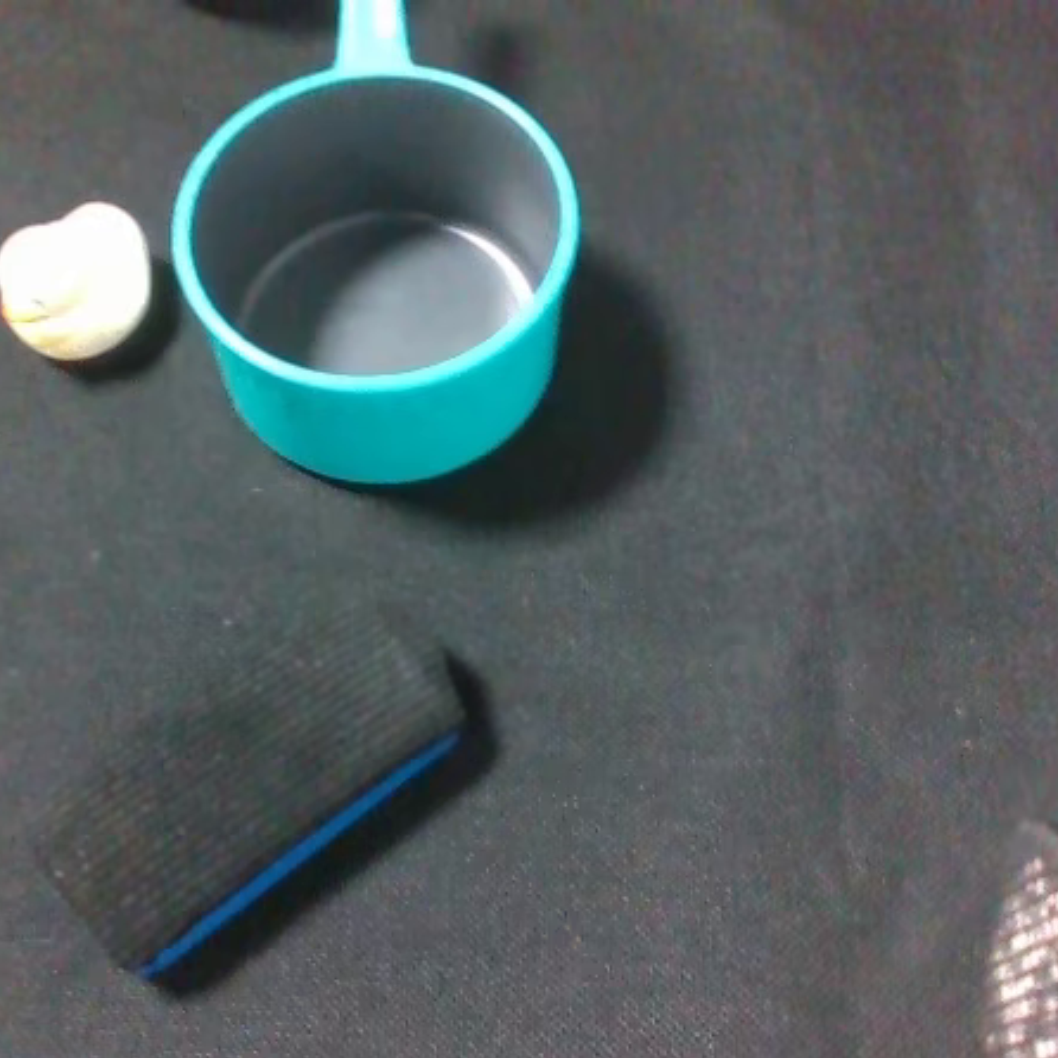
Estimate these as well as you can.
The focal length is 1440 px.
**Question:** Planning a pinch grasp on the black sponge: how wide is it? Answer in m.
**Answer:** 0.053 m.

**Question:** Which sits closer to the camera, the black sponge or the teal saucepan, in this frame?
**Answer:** The black sponge.

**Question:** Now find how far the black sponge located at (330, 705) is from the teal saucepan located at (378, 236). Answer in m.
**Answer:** 0.175 m.

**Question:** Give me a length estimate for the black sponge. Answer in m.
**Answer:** 0.111 m.

